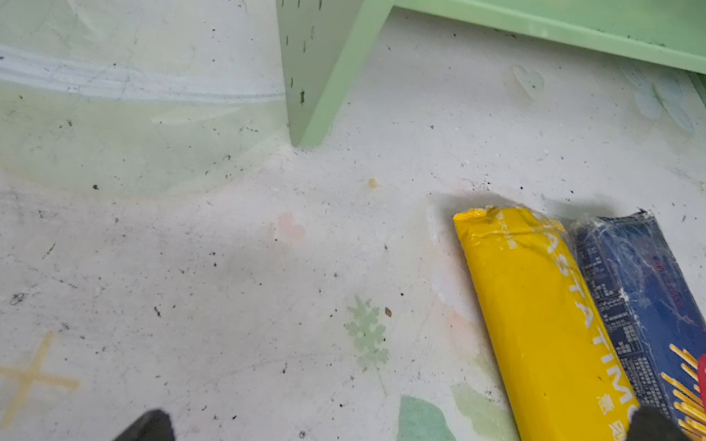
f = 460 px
**From this vantage point, how far off is the yellow bag located at column 539, row 349? (Unit: inches) Format: JSON**
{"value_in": 9.8}

**the surface at column 704, row 289 vs the surface at column 700, row 371, which is further away
Format: JSON**
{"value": "surface at column 704, row 289"}

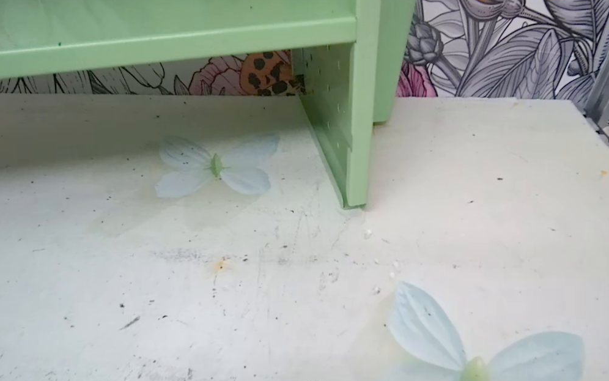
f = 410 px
**From this vantage point, how far off is the surface at column 254, row 82? (Unit: inches) Format: JSON**
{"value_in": 17.7}

**the surface at column 569, row 54 vs the surface at column 579, row 276, which is further away
Format: JSON**
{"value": "surface at column 569, row 54"}

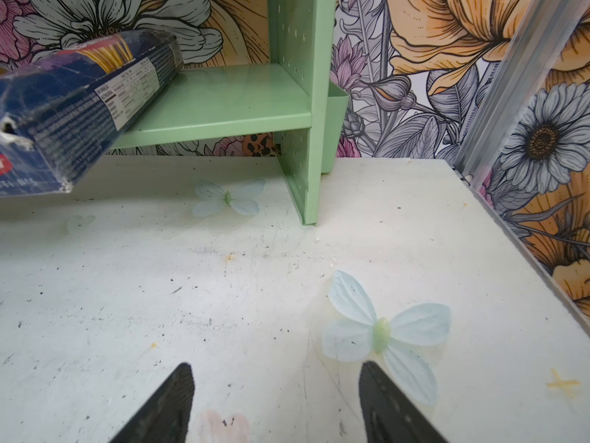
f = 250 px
**From this vantage point, how far off is the surface at column 486, row 412? (Unit: inches) Format: JSON**
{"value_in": 6.8}

**the dark blue box located at column 44, row 126 vs the surface at column 13, row 246, which is further away
Format: JSON**
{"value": "surface at column 13, row 246"}

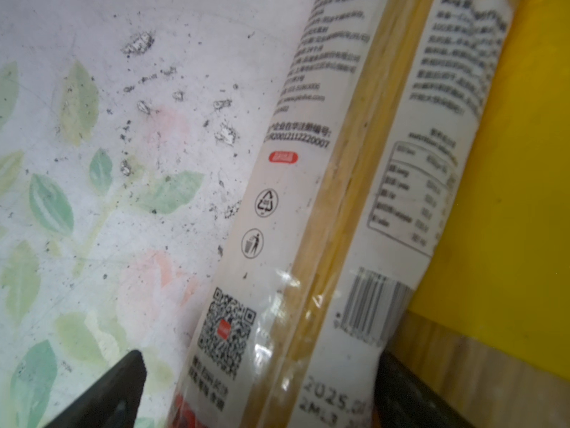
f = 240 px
**From this vantage point, how far off is the red bag located at column 291, row 185? (Unit: inches) Format: JSON**
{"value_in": 3.6}

**the surface at column 24, row 118 vs the surface at column 450, row 286, which is further away
Format: JSON**
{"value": "surface at column 24, row 118"}

